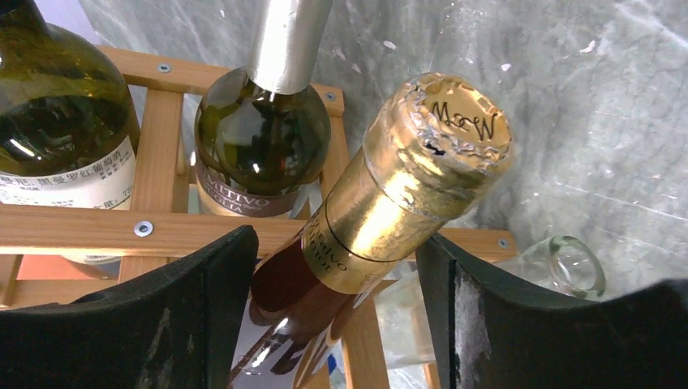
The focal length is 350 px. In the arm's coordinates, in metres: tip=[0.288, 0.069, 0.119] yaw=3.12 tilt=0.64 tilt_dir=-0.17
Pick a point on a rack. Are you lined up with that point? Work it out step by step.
Rack: pixel (41, 230)
Where the gripper would land if it went straight down: (336, 236)
Error right in the picture ≈ -0.101 m
Error up in the picture ≈ 0.003 m
Picture right, in the arm's axes = (cos(yaw), sin(yaw)) = (cos(3.12), sin(3.12)) = (-1.000, 0.022)
Picture up, in the arm's axes = (-sin(yaw), cos(yaw)) = (-0.022, -1.000)
Move = error right × picture right + error up × picture up = -0.101 × (-1.000, 0.022) + 0.003 × (-0.022, -1.000) = (0.101, -0.005) m
Target = tip + move = (0.288, 0.069) + (0.101, -0.005) = (0.389, 0.064) m
Distance to move = √(0.101² + (-0.005)²) = 0.101 m
Lined up (within 0.02 m)? 0.101 ≥ 0.02, so no
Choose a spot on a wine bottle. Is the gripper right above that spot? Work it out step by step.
Wine bottle: pixel (67, 115)
Where the gripper would land if it went straight down: (336, 236)
Error right in the picture ≈ -0.111 m
Error up in the picture ≈ 0.039 m
Picture right, in the arm's axes = (cos(yaw), sin(yaw)) = (cos(3.12), sin(3.12)) = (-1.000, 0.022)
Picture up, in the arm's axes = (-sin(yaw), cos(yaw)) = (-0.022, -1.000)
Move = error right × picture right + error up × picture up = -0.111 × (-1.000, 0.022) + 0.039 × (-0.022, -1.000) = (0.110, -0.041) m
Target = tip + move = (0.288, 0.069) + (0.110, -0.041) = (0.398, 0.028) m
Distance to move = √(0.110² + (-0.041)²) = 0.117 m
Lined up (within 0.02 m)? 0.117 ≥ 0.02, so no
